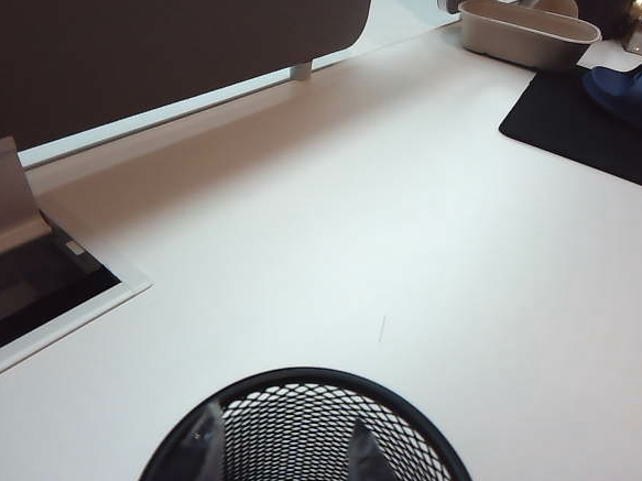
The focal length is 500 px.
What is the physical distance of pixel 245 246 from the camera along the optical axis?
1.122ft

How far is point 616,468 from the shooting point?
0.25 metres

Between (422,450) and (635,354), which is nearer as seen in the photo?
(422,450)

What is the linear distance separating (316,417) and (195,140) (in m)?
0.33

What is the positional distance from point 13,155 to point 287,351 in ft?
0.68

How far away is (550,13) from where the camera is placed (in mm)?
700

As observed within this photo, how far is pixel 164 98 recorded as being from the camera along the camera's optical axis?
0.42 meters

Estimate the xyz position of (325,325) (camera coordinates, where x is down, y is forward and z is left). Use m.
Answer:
(0.050, 0.297, -0.003)

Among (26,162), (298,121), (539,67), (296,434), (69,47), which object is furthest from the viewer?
(539,67)

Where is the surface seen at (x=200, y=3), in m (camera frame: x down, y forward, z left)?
(-0.185, 0.394, 0.094)

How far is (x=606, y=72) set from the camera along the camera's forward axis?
23.88 inches

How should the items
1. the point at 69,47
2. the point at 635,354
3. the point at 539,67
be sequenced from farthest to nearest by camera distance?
the point at 539,67 > the point at 69,47 > the point at 635,354

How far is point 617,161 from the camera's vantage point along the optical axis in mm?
499

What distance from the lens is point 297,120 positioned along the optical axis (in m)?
0.49

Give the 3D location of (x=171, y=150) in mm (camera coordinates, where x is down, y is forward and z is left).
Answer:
(-76, 422, 125)

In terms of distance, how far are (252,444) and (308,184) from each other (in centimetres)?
26.6

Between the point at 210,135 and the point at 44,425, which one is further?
the point at 210,135

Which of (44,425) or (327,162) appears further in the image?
(327,162)

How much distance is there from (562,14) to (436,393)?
647 mm

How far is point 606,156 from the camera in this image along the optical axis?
1.649ft

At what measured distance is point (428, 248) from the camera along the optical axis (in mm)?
364

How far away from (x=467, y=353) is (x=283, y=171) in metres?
0.21

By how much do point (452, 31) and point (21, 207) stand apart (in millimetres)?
661
